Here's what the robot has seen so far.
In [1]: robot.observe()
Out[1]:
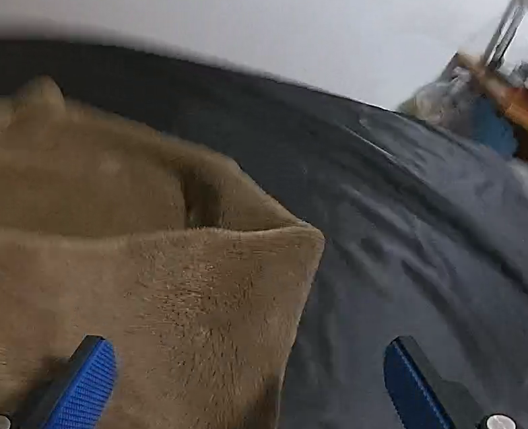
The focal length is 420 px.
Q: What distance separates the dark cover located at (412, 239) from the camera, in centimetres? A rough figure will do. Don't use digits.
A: Twenty-nine centimetres
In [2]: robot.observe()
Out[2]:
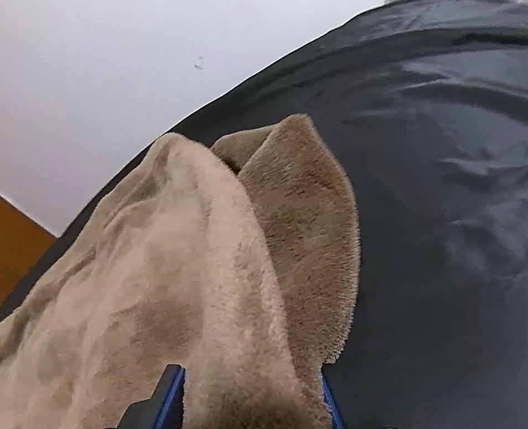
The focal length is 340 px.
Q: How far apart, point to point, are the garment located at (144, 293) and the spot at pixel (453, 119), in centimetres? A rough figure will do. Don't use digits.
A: Nineteen centimetres
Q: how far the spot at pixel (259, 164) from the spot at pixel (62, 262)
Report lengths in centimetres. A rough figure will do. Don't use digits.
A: Twenty-one centimetres
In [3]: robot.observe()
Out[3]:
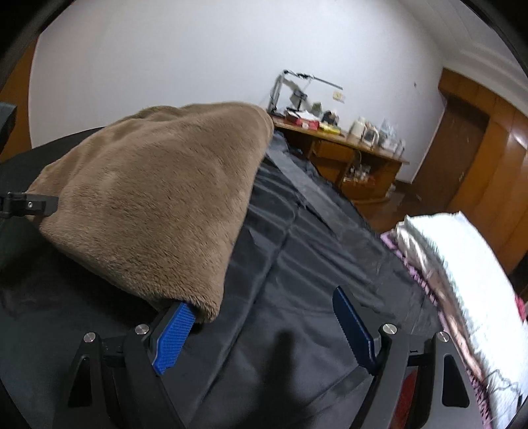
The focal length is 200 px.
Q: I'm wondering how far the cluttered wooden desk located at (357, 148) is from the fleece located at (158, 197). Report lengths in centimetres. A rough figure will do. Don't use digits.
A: One hundred eighty-two centimetres
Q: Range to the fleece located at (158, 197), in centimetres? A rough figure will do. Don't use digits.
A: Eleven centimetres
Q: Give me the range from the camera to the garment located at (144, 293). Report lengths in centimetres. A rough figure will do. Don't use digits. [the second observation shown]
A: Sixteen centimetres
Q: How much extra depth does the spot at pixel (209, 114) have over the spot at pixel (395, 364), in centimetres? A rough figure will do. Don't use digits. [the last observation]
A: Fifteen centimetres
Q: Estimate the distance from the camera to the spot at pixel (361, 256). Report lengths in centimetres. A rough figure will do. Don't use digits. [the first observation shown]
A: Twenty-six centimetres
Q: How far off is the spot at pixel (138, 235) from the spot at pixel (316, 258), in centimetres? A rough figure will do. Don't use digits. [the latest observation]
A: Seventeen centimetres
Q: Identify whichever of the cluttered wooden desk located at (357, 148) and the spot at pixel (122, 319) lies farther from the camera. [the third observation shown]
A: The cluttered wooden desk located at (357, 148)
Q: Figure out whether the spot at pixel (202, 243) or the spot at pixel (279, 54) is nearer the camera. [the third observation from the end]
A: The spot at pixel (202, 243)
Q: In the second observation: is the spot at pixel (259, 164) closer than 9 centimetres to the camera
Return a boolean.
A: False
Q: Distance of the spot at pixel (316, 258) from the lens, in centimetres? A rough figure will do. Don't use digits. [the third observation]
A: Twenty-one centimetres
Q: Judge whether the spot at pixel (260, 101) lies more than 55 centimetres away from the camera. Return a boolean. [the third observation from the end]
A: False
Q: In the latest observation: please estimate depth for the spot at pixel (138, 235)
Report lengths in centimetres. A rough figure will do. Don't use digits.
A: Ten centimetres
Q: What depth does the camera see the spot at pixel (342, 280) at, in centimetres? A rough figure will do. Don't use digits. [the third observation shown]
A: Twenty centimetres
